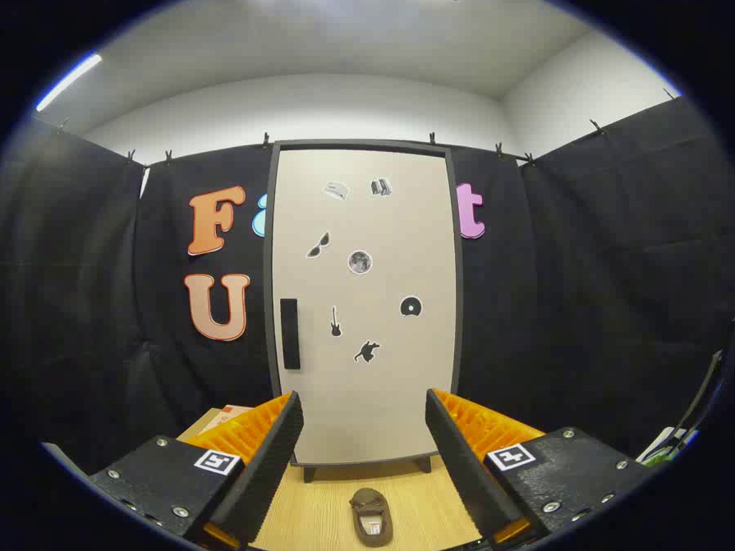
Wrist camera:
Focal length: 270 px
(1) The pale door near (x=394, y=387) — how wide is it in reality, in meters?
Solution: Maybe 0.322 m.
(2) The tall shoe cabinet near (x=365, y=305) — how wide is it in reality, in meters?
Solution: Maybe 0.327 m.
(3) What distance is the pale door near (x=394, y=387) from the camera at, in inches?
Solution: About 18.7 in from the camera.
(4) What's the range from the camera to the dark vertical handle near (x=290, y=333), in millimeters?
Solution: It's roughly 446 mm from the lens.
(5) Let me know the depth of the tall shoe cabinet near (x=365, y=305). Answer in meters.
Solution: Depth: 0.465 m.
